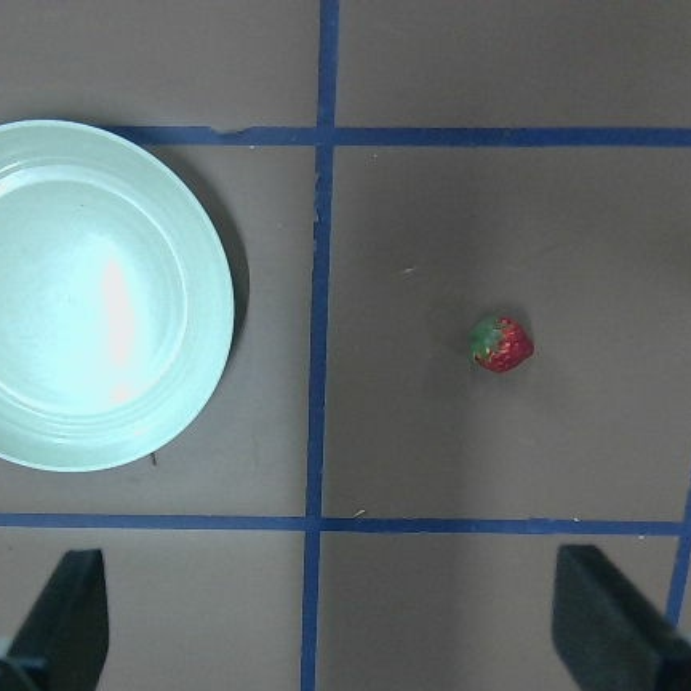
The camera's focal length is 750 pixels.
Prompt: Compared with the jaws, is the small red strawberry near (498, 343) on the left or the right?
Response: It's right for the small red strawberry near (498, 343).

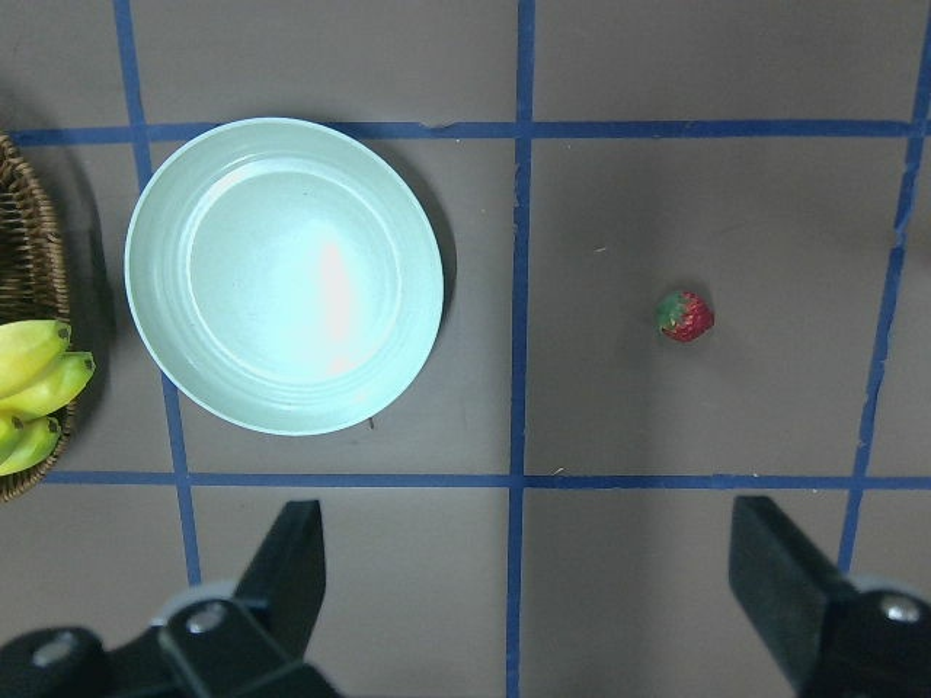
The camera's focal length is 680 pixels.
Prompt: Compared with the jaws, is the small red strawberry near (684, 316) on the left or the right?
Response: It's right for the small red strawberry near (684, 316).

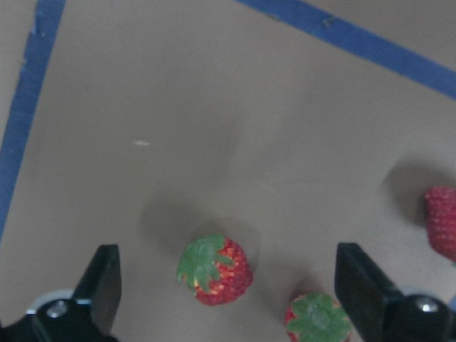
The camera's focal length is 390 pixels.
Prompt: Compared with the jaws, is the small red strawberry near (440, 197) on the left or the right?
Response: It's right for the small red strawberry near (440, 197).

